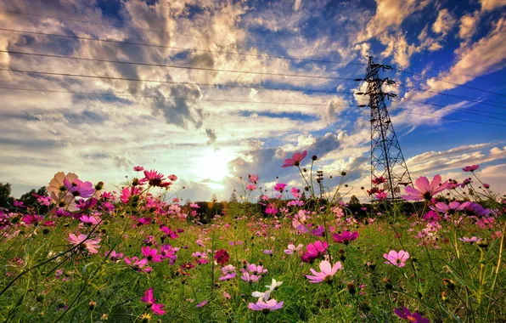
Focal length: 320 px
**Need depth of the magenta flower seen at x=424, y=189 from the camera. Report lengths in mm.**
492 millimetres

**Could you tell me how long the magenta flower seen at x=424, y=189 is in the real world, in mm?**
72 millimetres

